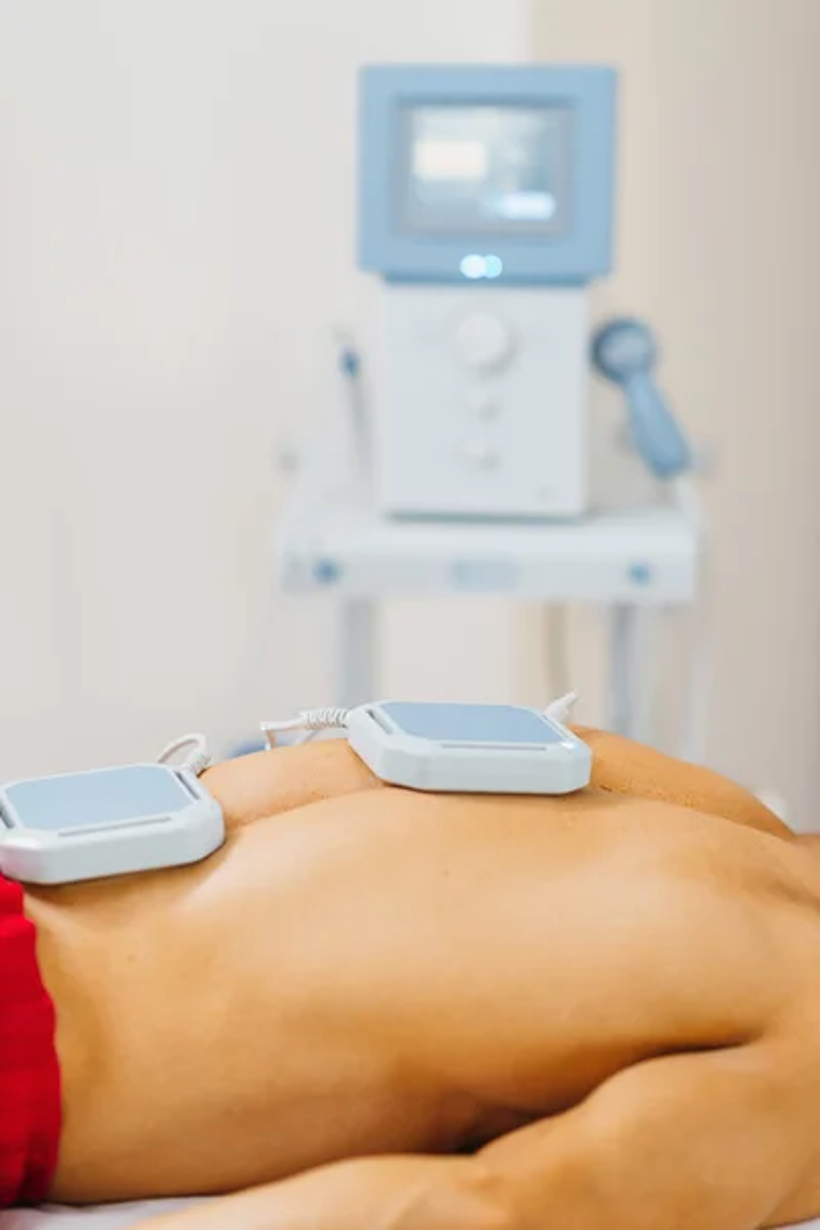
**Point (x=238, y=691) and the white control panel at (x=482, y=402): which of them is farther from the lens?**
point (x=238, y=691)

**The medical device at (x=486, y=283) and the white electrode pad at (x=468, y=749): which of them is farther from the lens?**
the medical device

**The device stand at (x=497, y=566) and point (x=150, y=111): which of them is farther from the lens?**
point (x=150, y=111)

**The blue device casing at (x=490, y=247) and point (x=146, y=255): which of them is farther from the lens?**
point (x=146, y=255)

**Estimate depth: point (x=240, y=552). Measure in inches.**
143.9 in

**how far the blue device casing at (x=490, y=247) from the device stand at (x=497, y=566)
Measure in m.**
0.404 m

